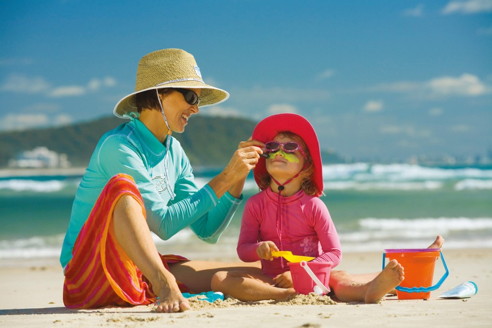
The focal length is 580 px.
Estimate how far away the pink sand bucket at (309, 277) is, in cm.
340.0
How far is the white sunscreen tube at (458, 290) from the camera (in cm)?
372.3
